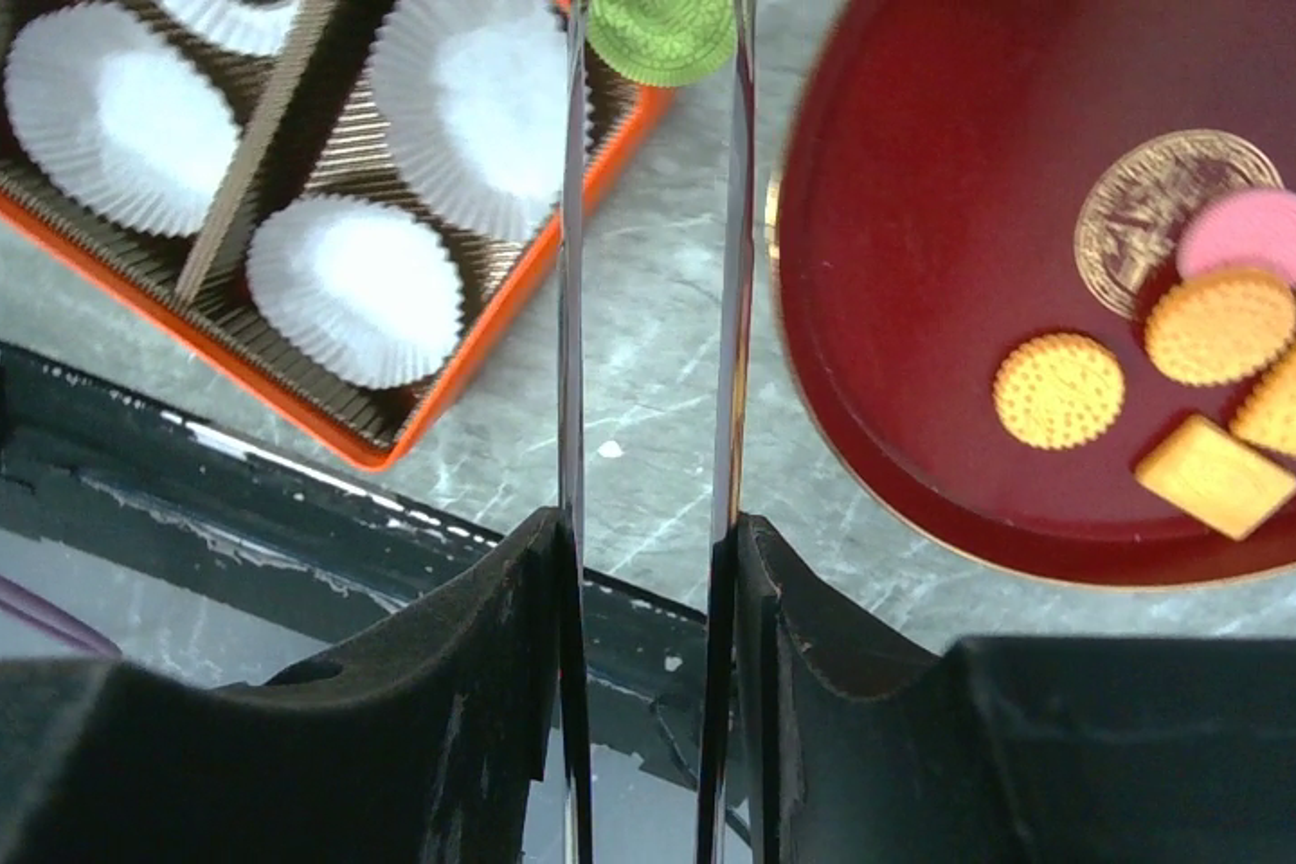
**how far away is the pink cookie from the camera in this shot**
The pink cookie is at a depth of 278 mm.

**In three-dimensional space, how far apart are the yellow square at column 1219, row 476 and the plate at column 954, row 234?**
The estimated distance from the plate to the yellow square is 153 mm.

**Would you mind estimating how wide the yellow square is?**
To grasp the yellow square, the gripper must open about 36 mm.

